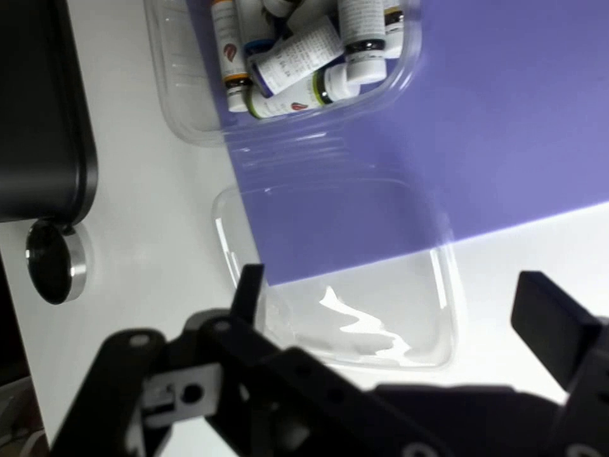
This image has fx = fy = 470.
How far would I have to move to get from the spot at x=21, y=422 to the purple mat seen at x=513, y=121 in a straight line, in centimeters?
259.4cm
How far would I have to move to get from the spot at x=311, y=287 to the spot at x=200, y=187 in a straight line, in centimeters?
13.3cm
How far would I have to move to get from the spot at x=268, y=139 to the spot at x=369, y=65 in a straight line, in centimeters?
11.6cm
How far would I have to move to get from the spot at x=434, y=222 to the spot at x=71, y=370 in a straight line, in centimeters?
49.3cm
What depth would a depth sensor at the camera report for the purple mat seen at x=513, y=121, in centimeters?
25.3cm
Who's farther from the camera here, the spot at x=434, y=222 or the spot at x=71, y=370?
The spot at x=71, y=370
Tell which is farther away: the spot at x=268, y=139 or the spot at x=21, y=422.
The spot at x=21, y=422
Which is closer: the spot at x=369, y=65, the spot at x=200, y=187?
The spot at x=369, y=65
